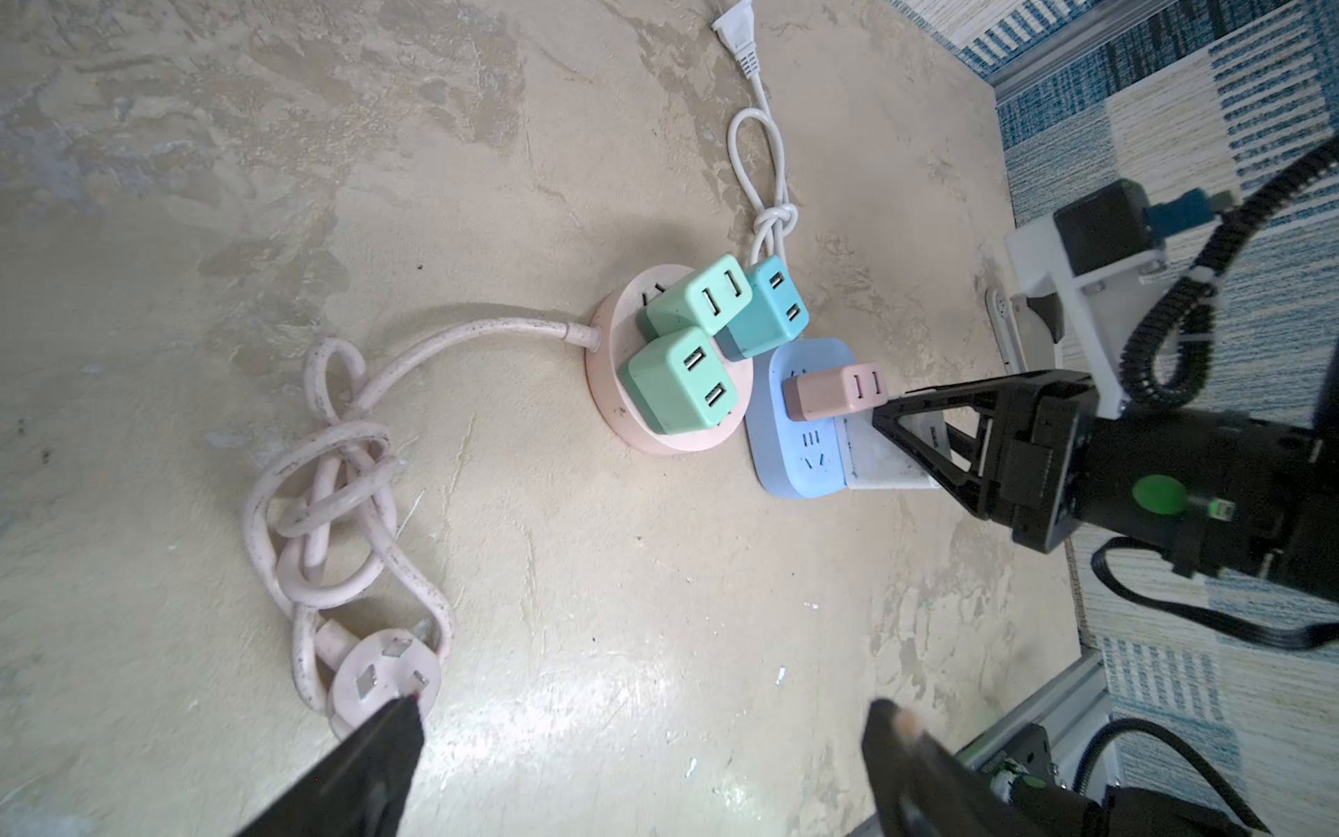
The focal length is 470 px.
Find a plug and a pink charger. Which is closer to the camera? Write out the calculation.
Plug: at (676, 379), depth ≈ 20.2 cm
Pink charger: at (839, 390), depth ≈ 27.6 cm
Depths: 20.2 < 27.6
Answer: plug
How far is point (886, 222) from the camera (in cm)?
45.6
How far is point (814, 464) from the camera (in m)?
0.309
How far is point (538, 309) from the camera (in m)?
0.252
